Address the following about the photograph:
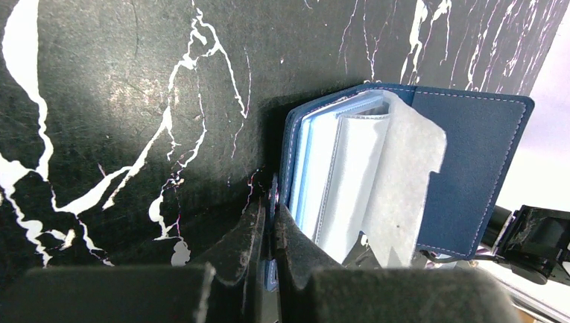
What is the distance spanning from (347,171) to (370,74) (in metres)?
0.06

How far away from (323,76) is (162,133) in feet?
0.26

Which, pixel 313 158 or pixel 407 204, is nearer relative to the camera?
pixel 313 158

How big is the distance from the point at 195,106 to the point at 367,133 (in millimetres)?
99

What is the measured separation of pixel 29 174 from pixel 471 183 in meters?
0.21

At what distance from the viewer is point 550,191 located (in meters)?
0.64

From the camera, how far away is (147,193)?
0.10 meters

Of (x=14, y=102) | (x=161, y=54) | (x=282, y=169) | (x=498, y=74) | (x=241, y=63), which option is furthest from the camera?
(x=498, y=74)

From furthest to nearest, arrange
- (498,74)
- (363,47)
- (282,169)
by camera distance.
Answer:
(498,74), (363,47), (282,169)

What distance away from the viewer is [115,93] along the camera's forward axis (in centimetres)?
8.7

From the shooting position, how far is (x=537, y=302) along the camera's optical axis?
2.195ft

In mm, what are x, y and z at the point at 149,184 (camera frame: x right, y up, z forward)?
(-45, -8, 105)

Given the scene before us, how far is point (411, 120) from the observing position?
176mm

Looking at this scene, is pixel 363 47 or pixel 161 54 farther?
pixel 363 47

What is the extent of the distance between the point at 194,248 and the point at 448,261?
38.4cm

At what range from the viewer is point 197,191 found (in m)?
0.12

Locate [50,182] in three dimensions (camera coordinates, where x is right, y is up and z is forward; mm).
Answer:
(-63, -6, 83)

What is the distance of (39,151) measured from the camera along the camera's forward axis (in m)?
0.08

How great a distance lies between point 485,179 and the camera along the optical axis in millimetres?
190

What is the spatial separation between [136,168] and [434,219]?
0.18 meters

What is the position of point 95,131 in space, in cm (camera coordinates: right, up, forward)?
(-5.2, 0.8, 8.7)

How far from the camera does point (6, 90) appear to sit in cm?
7.0

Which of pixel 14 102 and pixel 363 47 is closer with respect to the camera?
pixel 14 102
